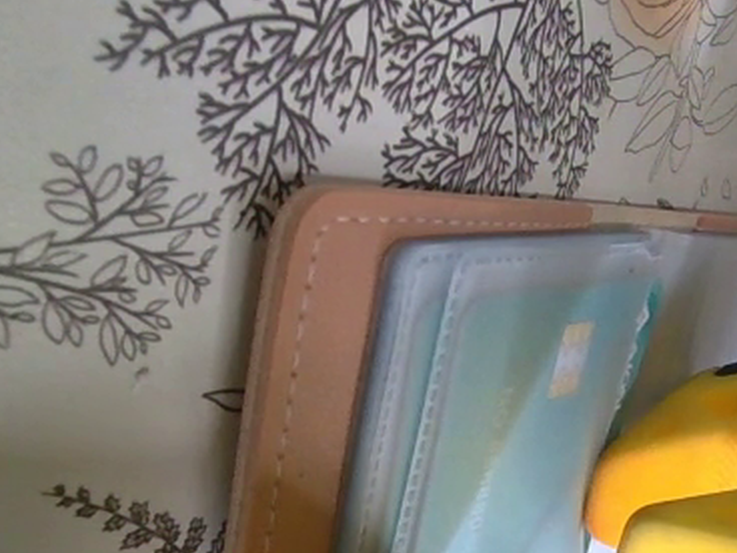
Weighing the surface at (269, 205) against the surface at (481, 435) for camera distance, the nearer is the surface at (269, 205).
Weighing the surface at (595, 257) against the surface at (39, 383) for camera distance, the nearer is the surface at (39, 383).
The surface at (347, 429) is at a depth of 83mm.
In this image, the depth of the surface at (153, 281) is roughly 68mm.
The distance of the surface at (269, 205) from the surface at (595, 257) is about 54mm.
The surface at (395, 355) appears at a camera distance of 82mm.
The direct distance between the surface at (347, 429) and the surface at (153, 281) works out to 28mm.
